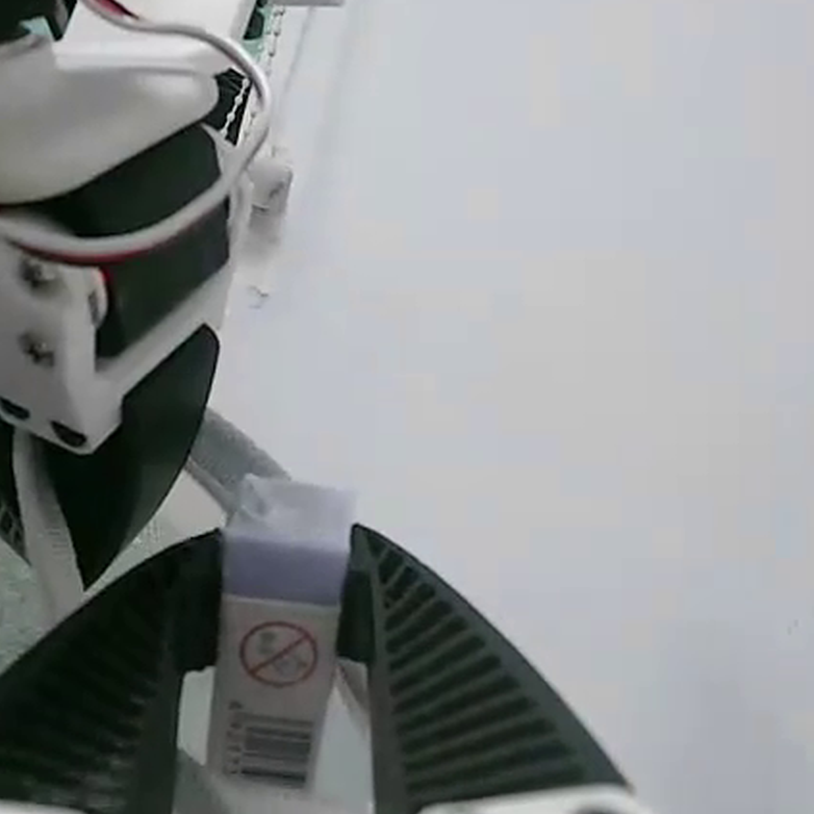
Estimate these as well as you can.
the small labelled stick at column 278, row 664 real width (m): 0.016
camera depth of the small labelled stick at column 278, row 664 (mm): 122
